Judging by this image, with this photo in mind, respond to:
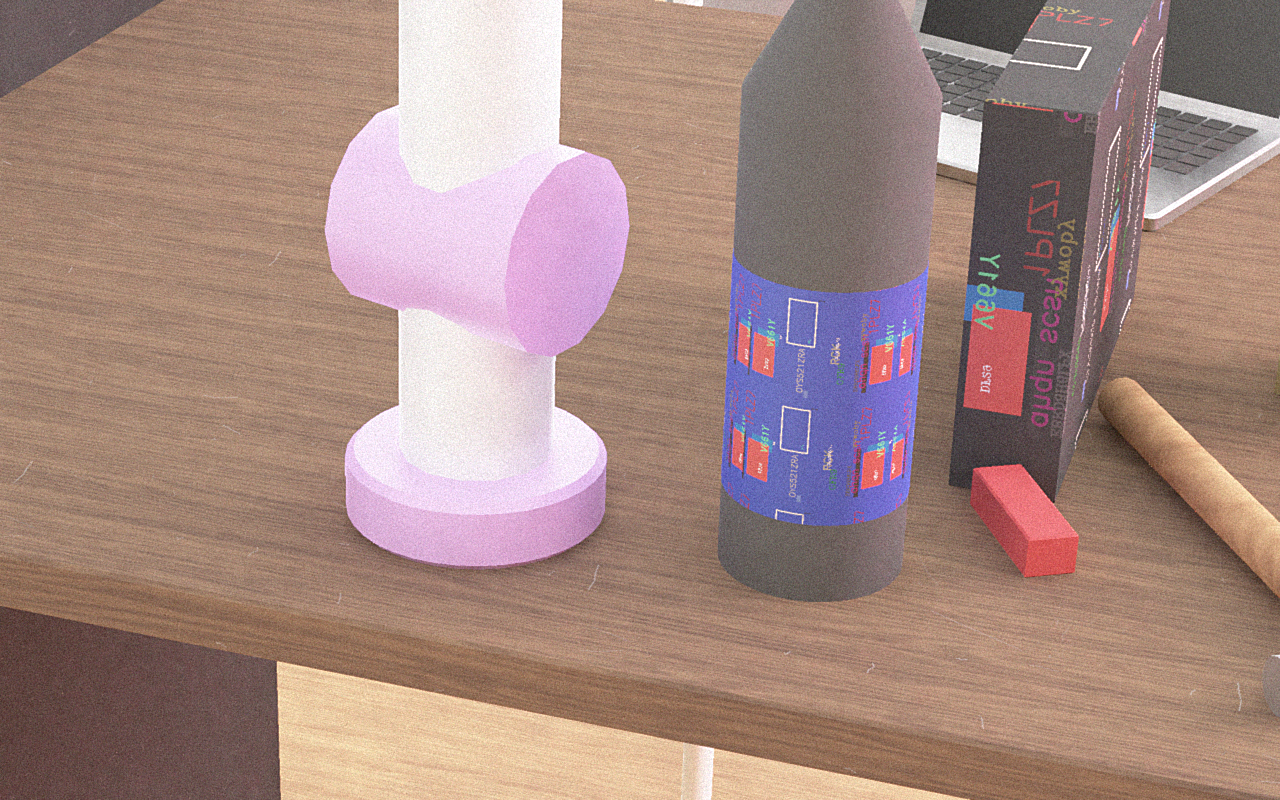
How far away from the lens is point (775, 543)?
1.221 metres

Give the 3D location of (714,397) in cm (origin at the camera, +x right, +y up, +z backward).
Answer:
(4.0, 0.1, -142.3)

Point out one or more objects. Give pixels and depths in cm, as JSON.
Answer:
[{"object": "block", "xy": [1024, 521], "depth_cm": 126.2}]

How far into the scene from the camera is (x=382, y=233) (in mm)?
1207

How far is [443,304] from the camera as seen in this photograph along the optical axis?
120.4 centimetres

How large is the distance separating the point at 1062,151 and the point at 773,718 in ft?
1.005

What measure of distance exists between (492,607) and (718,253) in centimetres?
44.7

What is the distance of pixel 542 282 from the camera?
1197 millimetres

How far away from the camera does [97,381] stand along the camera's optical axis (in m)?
1.416

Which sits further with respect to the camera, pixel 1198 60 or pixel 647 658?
pixel 1198 60

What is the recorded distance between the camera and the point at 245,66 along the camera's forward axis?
74.46 inches

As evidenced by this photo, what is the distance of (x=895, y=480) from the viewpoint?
1.220 meters

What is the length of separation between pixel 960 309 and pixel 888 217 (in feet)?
1.306

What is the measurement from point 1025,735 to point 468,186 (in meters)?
0.342

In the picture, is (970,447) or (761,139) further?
(970,447)

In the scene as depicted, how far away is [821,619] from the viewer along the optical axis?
1215 millimetres

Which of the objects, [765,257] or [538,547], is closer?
[765,257]

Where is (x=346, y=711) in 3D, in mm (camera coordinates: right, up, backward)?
(-307, -326, -2789)
